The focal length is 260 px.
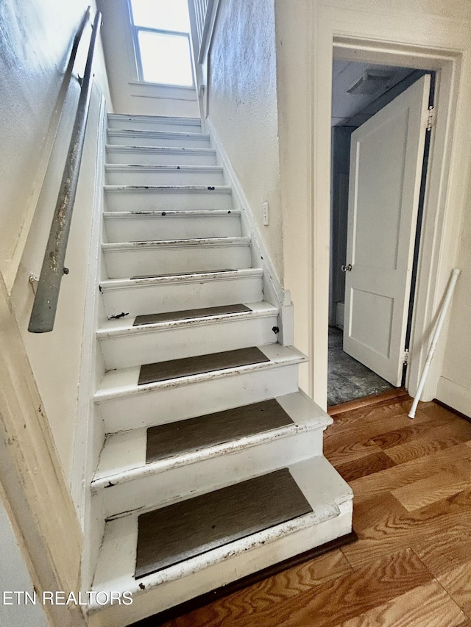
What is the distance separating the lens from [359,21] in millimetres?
1151

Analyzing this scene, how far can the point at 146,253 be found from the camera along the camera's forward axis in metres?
1.51

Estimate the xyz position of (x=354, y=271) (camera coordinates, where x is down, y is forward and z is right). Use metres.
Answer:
(-0.35, 2.21, 1.00)

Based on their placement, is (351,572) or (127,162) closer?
(351,572)

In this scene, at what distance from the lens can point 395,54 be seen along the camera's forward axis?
4.13 ft

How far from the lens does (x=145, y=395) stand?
3.42 feet

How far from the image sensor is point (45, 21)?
1100 millimetres

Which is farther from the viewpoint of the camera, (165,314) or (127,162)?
(127,162)

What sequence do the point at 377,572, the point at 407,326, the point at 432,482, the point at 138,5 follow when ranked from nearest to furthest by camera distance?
the point at 377,572 < the point at 432,482 < the point at 407,326 < the point at 138,5

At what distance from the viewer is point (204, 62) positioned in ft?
7.83

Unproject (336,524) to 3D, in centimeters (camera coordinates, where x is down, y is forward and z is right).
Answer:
(77, 95, 37)

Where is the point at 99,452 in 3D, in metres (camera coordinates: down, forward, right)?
(0.50, 0.95, -0.49)

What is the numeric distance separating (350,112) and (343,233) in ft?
3.68

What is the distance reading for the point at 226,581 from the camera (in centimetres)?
86

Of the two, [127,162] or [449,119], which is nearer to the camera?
[449,119]

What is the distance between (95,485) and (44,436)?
0.33 metres

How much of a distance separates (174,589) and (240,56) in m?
2.46

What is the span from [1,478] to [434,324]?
2065mm

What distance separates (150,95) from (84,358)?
13.1 feet

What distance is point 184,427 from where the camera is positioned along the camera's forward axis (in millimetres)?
1054

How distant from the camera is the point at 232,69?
5.56ft

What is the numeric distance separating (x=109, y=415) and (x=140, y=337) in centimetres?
34

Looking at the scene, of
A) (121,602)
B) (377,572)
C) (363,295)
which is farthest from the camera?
(363,295)
